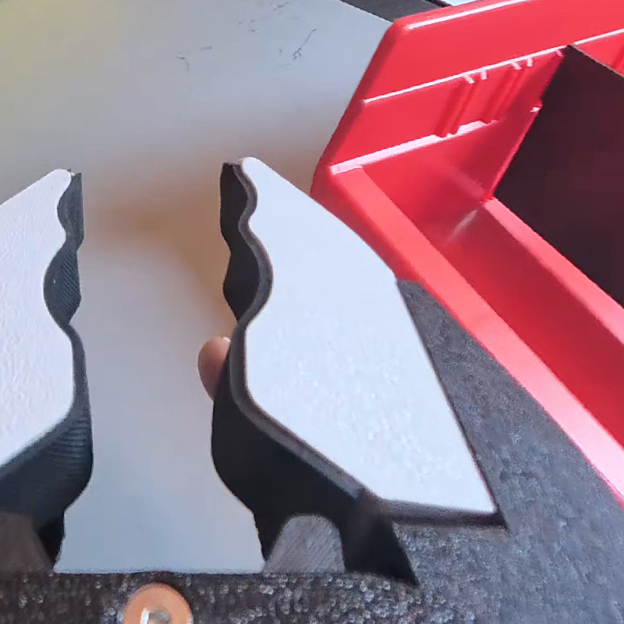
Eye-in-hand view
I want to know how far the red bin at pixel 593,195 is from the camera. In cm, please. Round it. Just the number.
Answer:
26
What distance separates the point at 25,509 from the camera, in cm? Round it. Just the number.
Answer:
7
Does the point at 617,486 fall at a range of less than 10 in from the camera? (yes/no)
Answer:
Yes
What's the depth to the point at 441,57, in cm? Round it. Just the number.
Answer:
20
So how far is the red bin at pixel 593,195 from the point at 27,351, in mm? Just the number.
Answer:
237
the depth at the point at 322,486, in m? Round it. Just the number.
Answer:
0.07
